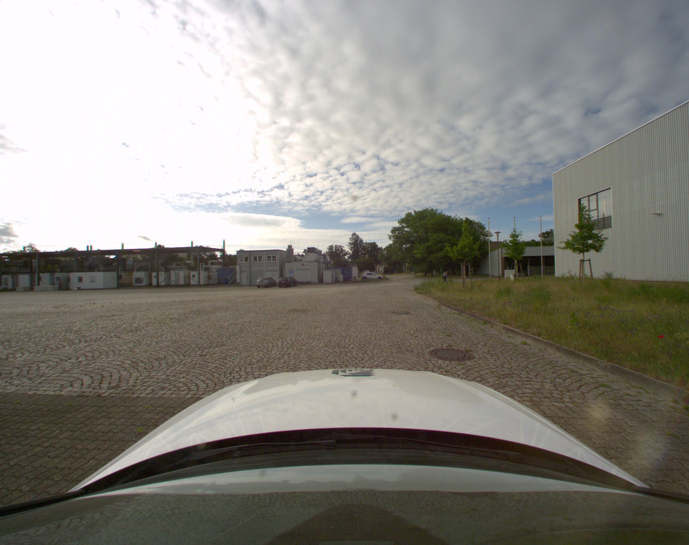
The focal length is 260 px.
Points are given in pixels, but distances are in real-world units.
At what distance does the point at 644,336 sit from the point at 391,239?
67.9 m

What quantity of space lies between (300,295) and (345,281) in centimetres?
2804

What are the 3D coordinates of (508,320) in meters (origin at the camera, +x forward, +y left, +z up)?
(7.24, -4.48, -1.36)

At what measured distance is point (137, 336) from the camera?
21.2 feet

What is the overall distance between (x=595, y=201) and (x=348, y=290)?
3109 centimetres

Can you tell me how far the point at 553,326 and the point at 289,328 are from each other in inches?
257

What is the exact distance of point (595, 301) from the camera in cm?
834

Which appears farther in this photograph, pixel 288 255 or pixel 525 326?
pixel 288 255

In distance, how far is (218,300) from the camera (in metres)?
16.7

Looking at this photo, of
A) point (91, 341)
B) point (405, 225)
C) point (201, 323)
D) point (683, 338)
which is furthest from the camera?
point (405, 225)

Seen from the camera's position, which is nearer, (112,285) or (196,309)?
(196,309)

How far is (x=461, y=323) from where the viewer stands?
25.1 ft

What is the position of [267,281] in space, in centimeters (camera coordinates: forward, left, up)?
(3629, 1156, -139)

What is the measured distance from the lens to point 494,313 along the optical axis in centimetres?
824

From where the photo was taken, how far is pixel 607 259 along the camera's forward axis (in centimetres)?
2785

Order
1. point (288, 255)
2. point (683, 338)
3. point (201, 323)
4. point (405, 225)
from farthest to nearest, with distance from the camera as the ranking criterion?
point (405, 225) → point (288, 255) → point (201, 323) → point (683, 338)

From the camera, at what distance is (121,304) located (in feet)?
52.9

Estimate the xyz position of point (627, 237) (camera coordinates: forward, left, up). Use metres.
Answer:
(25.65, -27.64, 3.25)

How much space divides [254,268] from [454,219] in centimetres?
4507

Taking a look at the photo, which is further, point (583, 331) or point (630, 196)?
point (630, 196)

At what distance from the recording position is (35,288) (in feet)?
138

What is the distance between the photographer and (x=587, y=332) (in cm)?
496

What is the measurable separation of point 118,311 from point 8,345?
7.72m
